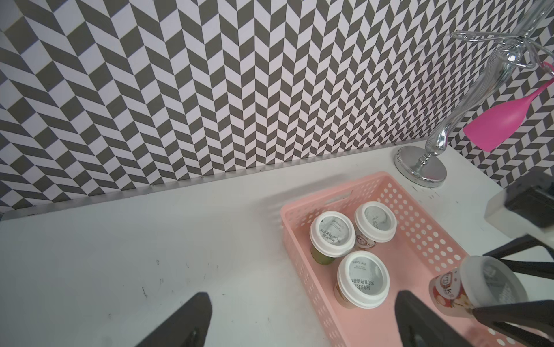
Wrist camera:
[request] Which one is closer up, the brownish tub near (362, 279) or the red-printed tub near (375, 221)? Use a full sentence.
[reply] Looking at the brownish tub near (362, 279) and the red-printed tub near (375, 221), the camera sits closer to the brownish tub.
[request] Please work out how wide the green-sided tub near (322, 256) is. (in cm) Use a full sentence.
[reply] A gripper closing on the green-sided tub near (322, 256) needs an opening of about 7.1 centimetres.
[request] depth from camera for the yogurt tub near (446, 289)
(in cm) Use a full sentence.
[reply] From the viewpoint of this photo, the yogurt tub near (446, 289) is 25.6 centimetres away.
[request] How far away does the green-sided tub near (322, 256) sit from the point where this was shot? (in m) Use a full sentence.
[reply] The camera is separated from the green-sided tub near (322, 256) by 0.329 metres.
